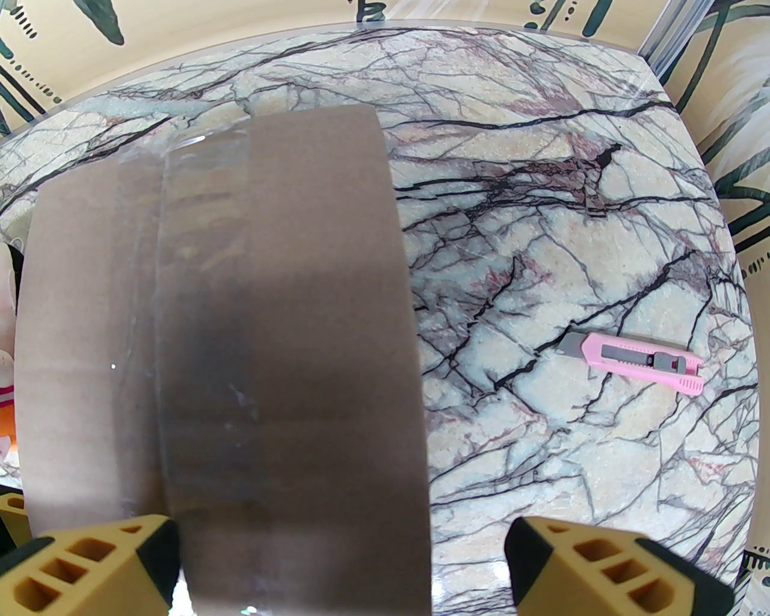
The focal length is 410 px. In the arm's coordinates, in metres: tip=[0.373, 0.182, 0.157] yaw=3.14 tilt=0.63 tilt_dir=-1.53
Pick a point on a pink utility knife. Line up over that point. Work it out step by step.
Pink utility knife: at (637, 362)
Where the gripper would land: (355, 512)
Gap right in the picture ≈ 0.211 m
Gap up in the picture ≈ 0.031 m
Picture right, in the arm's axes = (cos(yaw), sin(yaw)) = (cos(3.14), sin(3.14)) = (-1.000, 0.002)
Picture up, in the arm's axes = (-sin(yaw), cos(yaw)) = (-0.002, -1.000)
Move = gap right × picture right + gap up × picture up = 0.211 × (-1.000, 0.002) + 0.031 × (-0.002, -1.000) = (-0.211, -0.031) m
Goal = tip + move = (0.373, 0.182) + (-0.211, -0.031) = (0.162, 0.151) m
Distance to move = √((-0.211)² + (-0.031)²) = 0.213 m
Lined up before the move (within 0.02 m)? 0.213 ≥ 0.02, so no
